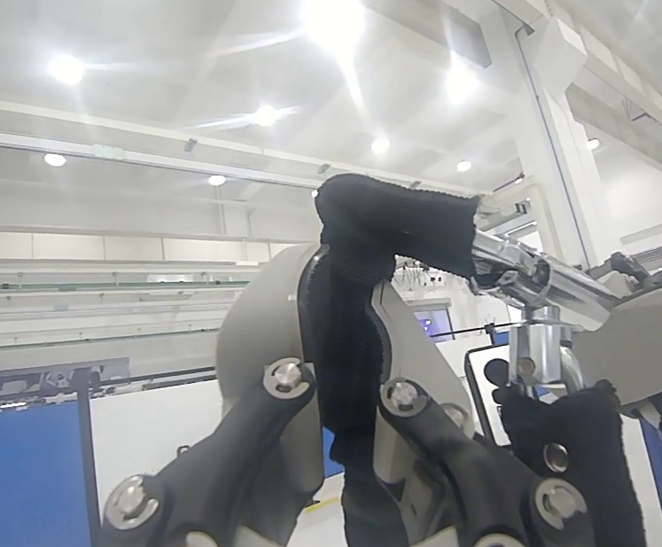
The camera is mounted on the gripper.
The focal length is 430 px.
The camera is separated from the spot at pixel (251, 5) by 405 centimeters.
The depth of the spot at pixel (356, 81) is 504 centimeters.
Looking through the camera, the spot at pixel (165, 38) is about 409 centimeters away.
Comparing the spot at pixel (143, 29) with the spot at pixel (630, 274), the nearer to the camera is the spot at pixel (630, 274).
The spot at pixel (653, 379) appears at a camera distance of 14 centimeters.
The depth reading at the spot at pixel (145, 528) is 7 centimeters.
